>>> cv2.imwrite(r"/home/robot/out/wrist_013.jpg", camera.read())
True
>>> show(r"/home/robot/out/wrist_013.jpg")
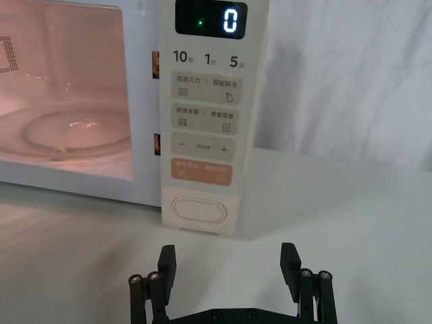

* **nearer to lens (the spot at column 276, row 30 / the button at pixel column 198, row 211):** The button at pixel column 198, row 211.
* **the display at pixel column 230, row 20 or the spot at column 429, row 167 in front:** The display at pixel column 230, row 20.
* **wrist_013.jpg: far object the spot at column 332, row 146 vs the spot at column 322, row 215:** The spot at column 332, row 146.
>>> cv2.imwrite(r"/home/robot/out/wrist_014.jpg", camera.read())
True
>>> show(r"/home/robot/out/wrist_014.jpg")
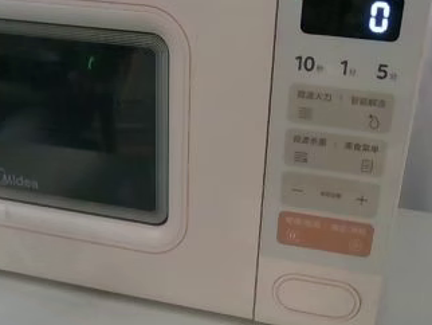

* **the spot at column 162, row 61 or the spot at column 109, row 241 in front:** The spot at column 162, row 61.
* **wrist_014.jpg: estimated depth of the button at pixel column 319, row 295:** 33.7 centimetres.
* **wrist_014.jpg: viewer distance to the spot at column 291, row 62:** 29.6 centimetres.
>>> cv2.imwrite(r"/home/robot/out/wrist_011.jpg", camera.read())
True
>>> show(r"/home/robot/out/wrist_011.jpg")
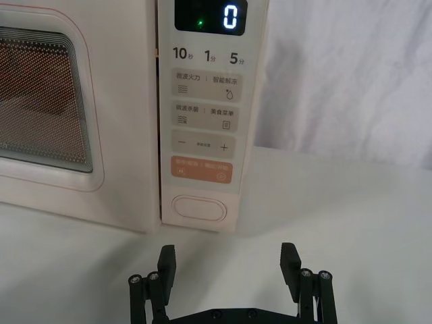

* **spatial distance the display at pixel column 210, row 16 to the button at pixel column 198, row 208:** 17.6 centimetres.
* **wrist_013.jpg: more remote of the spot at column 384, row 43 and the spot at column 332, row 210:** The spot at column 384, row 43.
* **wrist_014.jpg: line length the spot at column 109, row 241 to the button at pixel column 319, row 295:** 14.9 centimetres.
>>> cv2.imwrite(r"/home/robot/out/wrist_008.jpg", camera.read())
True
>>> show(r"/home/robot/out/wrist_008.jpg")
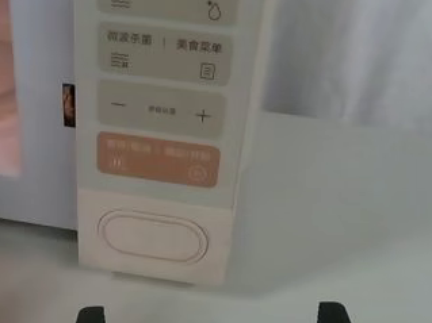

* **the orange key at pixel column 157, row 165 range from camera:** 25.5 centimetres.
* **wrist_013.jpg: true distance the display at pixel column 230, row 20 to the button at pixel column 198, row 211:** 17.9 centimetres.
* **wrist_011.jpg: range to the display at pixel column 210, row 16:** 19.3 centimetres.
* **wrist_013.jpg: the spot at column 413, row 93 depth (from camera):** 51.8 centimetres.
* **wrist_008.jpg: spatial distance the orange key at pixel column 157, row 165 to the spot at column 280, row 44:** 37.3 centimetres.
